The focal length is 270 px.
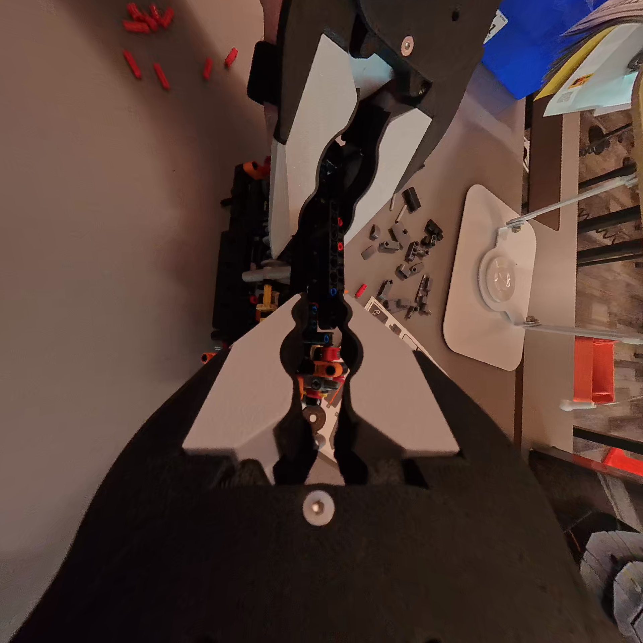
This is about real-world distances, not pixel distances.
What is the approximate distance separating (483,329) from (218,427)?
37.5cm

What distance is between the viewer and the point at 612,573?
0.303m

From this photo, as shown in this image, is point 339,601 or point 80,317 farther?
point 80,317

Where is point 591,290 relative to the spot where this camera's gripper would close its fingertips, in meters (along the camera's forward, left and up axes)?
(2.033, -2.185, 0.233)

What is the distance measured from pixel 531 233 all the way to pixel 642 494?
34.7 cm

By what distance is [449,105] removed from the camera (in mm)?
142

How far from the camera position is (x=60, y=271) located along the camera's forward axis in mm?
170

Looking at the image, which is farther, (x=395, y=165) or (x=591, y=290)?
(x=591, y=290)

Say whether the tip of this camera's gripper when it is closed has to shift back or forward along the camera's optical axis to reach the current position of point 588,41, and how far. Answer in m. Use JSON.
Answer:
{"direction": "forward", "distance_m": 0.093}

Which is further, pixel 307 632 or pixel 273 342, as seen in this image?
pixel 273 342

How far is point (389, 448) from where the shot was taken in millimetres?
65

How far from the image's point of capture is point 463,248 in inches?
13.43

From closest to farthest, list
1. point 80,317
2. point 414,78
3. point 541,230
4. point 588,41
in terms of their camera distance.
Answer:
point 414,78
point 80,317
point 588,41
point 541,230

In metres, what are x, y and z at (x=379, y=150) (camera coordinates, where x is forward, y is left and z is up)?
(0.144, -0.031, 0.091)

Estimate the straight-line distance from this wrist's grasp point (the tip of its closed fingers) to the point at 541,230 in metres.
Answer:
0.469

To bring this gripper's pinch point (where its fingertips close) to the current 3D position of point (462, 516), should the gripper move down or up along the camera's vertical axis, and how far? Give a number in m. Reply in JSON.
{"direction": "down", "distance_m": 0.050}

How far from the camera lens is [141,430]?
0.067 metres

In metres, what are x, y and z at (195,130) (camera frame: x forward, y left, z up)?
(0.208, 0.097, 0.147)

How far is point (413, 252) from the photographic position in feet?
0.977

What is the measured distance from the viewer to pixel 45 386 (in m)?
0.165

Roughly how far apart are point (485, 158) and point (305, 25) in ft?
1.230

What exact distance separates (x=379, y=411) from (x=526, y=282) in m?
0.446

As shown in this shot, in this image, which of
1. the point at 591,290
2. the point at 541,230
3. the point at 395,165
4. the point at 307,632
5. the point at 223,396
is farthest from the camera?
the point at 591,290

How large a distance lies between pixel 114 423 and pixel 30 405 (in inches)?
1.74

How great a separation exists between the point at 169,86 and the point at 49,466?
270 millimetres

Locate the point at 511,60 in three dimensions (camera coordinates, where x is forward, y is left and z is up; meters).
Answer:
(0.358, -0.253, 0.347)

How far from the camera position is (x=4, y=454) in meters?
0.156
